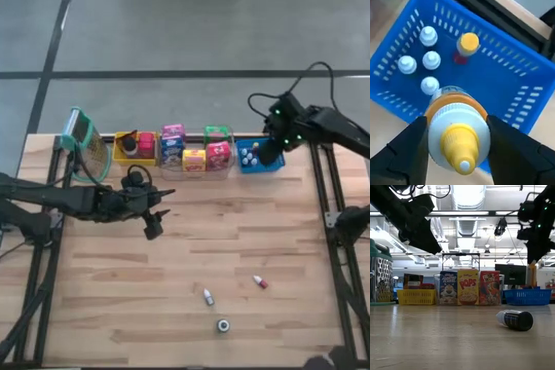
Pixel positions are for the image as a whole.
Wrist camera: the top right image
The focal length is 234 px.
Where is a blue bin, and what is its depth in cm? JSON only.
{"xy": [511, 107], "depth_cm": 25.6}
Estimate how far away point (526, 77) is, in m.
0.254
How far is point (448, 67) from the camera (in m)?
0.263
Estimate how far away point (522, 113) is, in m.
0.227
